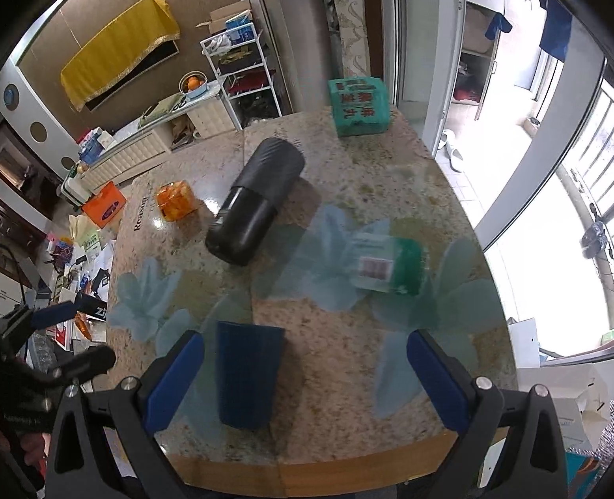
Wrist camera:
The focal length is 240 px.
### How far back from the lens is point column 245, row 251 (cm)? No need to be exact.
Depth: 29 cm.

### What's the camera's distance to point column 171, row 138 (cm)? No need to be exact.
Depth: 161 cm.

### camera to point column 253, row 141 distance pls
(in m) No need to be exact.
0.44 m from the camera.

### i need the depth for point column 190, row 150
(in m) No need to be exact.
The camera is 0.48 m from point column 190, row 150.

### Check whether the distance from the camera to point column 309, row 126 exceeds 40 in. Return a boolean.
false

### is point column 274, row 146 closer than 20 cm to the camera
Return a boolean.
false

